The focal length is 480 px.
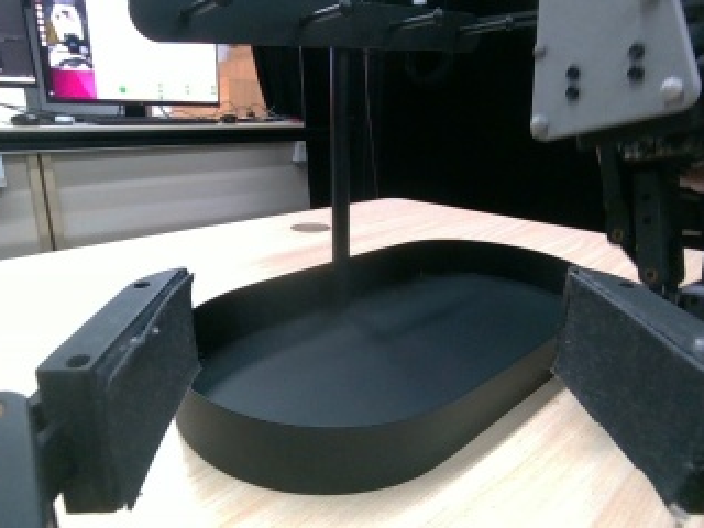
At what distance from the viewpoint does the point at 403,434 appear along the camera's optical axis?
17.5cm

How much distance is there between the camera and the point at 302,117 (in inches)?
67.21

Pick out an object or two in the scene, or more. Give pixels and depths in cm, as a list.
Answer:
- tray (357, 454): 17.1 cm

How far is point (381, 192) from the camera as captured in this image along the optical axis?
4.731 ft

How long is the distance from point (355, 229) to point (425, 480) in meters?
0.417

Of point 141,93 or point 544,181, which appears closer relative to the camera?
point 544,181

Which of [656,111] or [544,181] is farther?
[544,181]

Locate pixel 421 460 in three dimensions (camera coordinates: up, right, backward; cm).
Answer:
(-7.6, 2.6, -18.5)

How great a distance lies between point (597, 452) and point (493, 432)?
42 millimetres

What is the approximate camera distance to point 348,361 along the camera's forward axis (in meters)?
0.266

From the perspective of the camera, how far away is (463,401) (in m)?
0.189

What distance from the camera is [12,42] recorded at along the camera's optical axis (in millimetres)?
1356

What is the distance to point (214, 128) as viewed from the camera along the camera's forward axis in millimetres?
1339

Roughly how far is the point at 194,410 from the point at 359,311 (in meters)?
0.165

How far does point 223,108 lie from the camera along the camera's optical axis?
189.3 centimetres

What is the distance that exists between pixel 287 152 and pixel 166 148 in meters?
0.385

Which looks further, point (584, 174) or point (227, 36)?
point (584, 174)

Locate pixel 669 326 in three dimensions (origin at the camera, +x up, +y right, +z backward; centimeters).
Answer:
(-0.9, 4.8, -7.4)
